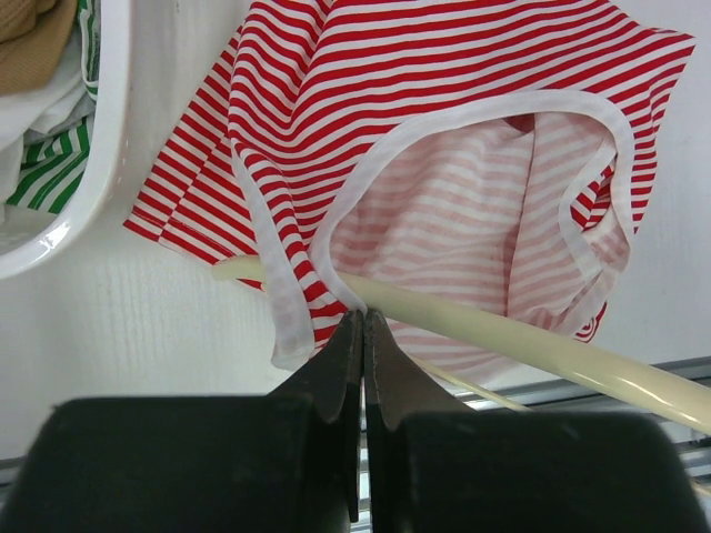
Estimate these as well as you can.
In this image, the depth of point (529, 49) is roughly 245mm.
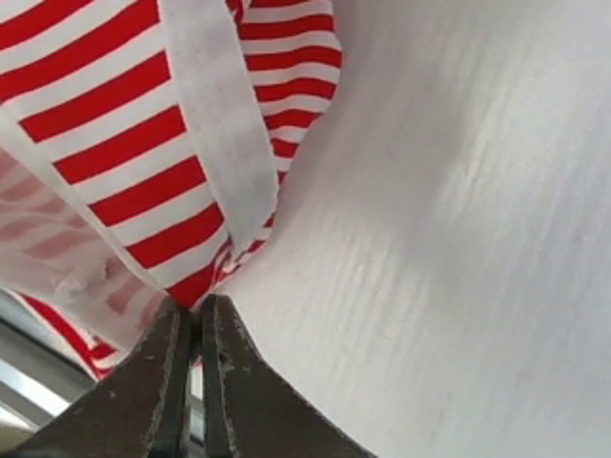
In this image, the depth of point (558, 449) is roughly 227mm.
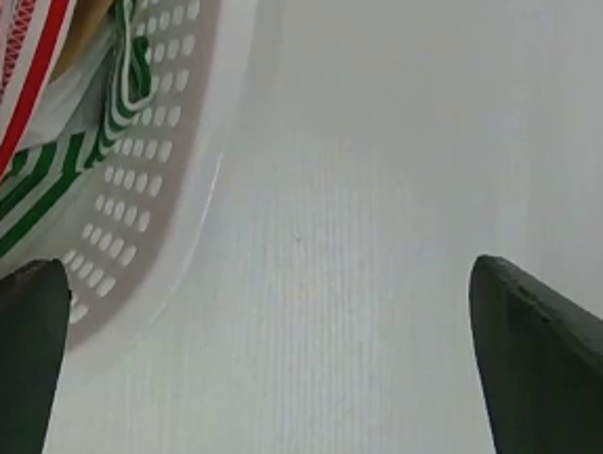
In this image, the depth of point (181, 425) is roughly 331mm.
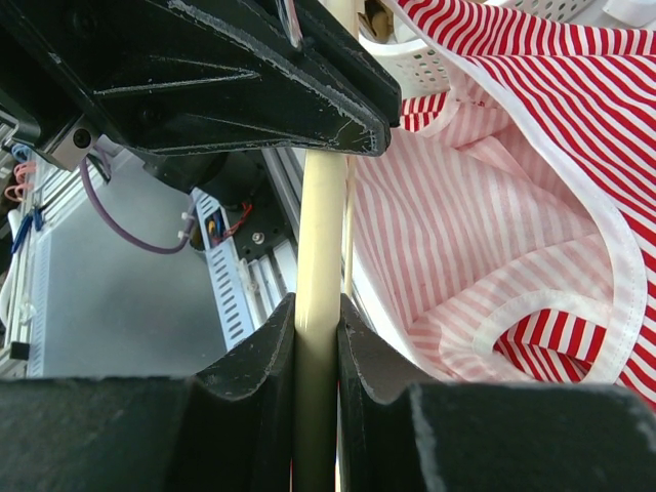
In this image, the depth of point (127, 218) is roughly 623mm.
